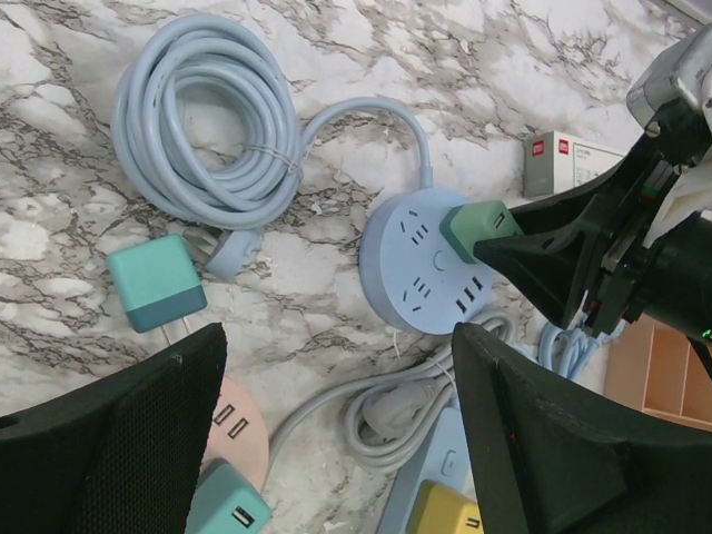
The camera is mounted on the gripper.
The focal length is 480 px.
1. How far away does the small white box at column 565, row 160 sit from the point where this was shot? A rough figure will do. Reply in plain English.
The camera is 42 centimeters from the small white box at column 565, row 160.
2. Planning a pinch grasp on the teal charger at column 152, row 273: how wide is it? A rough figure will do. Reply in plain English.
Roughly 4 centimeters.
